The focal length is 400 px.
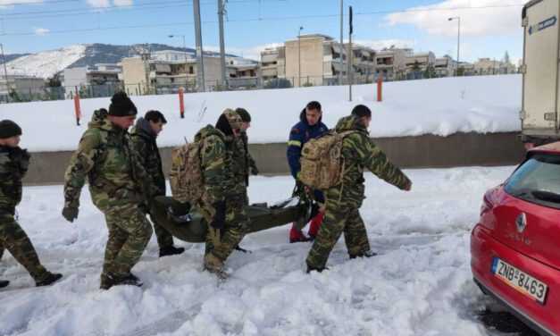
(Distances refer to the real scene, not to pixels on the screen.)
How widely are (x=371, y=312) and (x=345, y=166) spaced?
136 centimetres

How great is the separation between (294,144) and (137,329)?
2.72m

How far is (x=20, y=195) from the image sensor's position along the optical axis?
4168 millimetres

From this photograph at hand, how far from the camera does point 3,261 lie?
4762mm

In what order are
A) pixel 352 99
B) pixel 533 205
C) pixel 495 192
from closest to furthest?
pixel 533 205, pixel 495 192, pixel 352 99

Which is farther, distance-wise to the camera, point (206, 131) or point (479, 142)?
point (479, 142)

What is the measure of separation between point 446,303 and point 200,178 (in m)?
2.43

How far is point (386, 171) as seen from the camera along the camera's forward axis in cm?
387

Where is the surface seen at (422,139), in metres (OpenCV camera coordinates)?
(3.27, -0.64, 9.13)

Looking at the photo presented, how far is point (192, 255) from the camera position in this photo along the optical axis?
4.71m

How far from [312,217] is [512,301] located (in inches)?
106

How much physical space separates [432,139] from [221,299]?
7.16 metres

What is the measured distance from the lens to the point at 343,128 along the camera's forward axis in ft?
13.2

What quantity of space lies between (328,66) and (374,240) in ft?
238

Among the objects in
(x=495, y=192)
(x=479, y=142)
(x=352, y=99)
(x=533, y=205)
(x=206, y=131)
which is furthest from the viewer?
(x=352, y=99)

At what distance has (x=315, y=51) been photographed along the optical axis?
249 feet

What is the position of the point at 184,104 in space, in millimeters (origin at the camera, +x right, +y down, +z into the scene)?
(-3097, -2070, 12953)

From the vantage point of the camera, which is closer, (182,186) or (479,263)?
(479,263)

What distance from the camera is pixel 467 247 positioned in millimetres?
4551

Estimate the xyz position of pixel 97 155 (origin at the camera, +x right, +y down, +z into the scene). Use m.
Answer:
(-1.59, -0.11, 3.49)

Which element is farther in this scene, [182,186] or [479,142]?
[479,142]

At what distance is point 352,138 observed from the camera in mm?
3898

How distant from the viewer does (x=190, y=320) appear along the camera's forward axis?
322 cm
